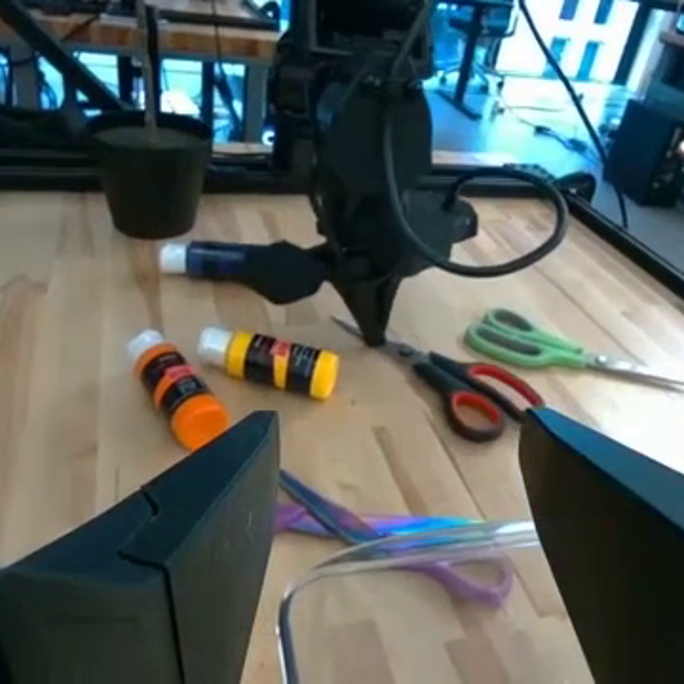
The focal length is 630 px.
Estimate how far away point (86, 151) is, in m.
0.715
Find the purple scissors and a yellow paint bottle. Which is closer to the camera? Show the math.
Purple scissors: at (335, 523), depth ≈ 35.4 cm
Yellow paint bottle: at (293, 367), depth ≈ 43.2 cm
Compare the depths: 35.4 < 43.2
Closer: purple scissors
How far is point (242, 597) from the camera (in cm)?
8.3
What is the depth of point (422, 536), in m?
0.356
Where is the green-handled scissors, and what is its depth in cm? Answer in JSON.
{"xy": [504, 335], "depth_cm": 53.8}
